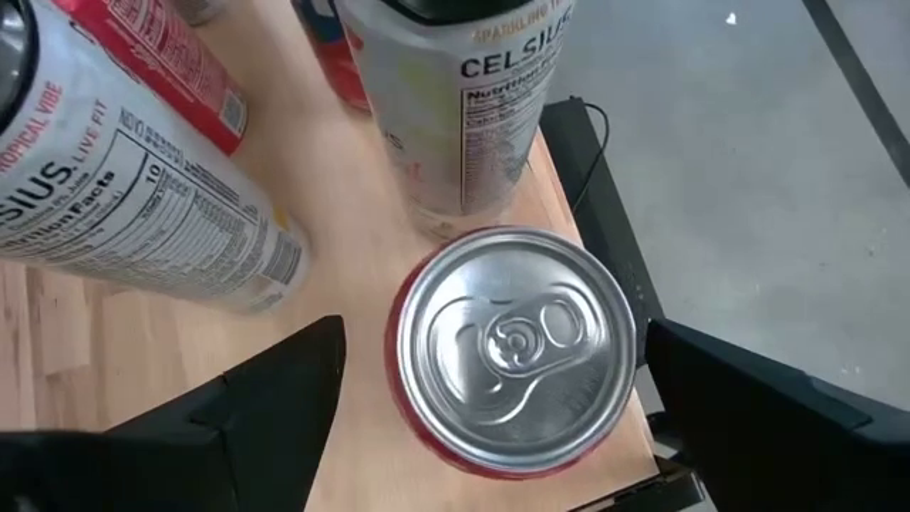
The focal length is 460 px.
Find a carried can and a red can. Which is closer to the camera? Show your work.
Carried can: pixel (509, 332), depth: about 10.5 cm
Red can: pixel (144, 34), depth: about 16.8 cm
Comparison: 10.5 < 16.8
Answer: carried can
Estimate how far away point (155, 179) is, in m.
0.118
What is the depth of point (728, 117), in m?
1.376
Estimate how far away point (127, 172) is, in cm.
10.8
